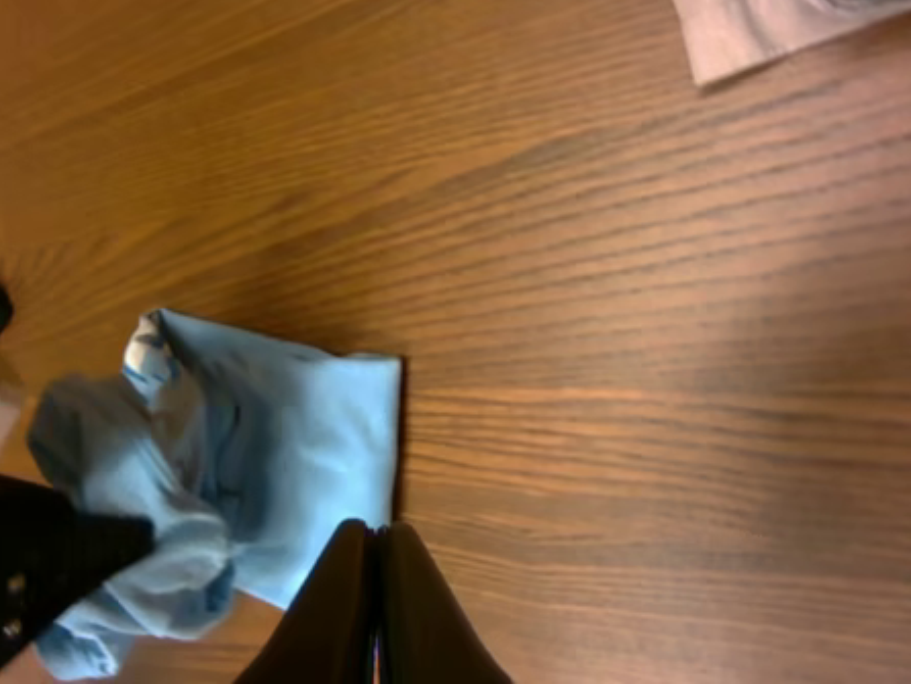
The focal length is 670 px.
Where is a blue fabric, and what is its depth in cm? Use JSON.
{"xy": [231, 442], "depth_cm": 42.0}
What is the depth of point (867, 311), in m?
0.256
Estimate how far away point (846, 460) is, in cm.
26.4
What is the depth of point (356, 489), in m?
0.376
